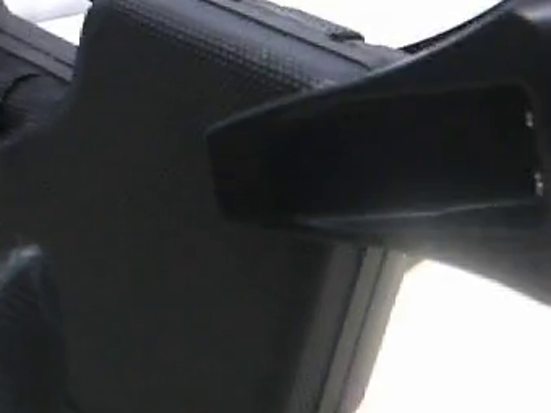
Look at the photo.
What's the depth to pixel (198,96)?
Approx. 17.4 cm.
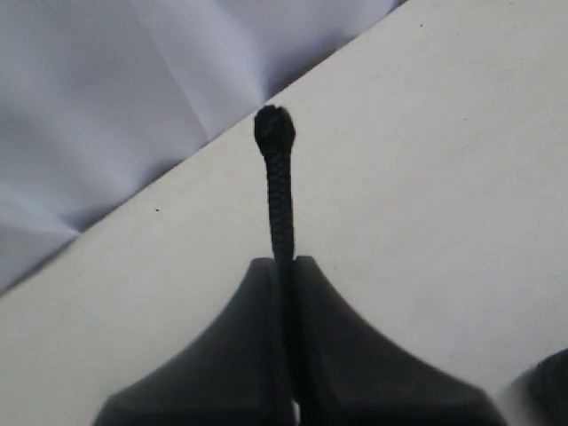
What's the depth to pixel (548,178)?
Approx. 30.4 cm.
